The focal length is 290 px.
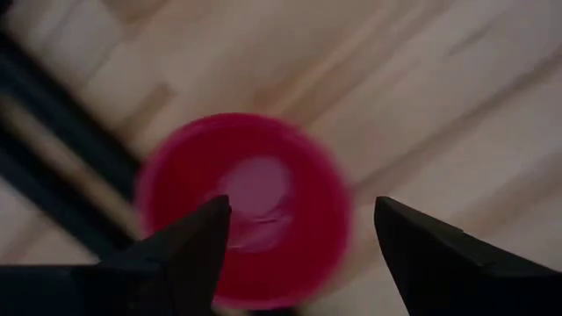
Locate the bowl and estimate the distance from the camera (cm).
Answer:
(241, 206), 19.0 cm

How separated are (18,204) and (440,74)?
293 mm

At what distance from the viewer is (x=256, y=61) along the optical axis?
0.175 metres

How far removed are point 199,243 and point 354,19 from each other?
152 mm

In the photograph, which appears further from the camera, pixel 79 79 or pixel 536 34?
pixel 79 79

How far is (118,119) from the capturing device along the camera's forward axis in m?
0.191

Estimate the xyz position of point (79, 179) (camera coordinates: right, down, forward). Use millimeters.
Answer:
(-142, 13, 196)

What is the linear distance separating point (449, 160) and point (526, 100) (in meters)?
0.055

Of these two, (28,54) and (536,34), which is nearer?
(536,34)

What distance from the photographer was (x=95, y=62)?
181 mm

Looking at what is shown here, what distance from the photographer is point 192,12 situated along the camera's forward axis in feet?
0.556

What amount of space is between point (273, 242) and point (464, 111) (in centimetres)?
14.6

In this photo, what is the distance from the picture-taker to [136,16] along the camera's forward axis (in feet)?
0.564

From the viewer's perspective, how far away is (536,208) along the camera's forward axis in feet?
0.620

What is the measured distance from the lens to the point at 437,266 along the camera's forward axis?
0.072 metres

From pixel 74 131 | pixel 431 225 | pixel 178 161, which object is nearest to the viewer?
pixel 431 225

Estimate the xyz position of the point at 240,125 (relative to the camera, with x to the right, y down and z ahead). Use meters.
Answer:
(-0.022, -0.018, 0.145)

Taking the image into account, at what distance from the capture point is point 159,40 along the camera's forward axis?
17.5 centimetres
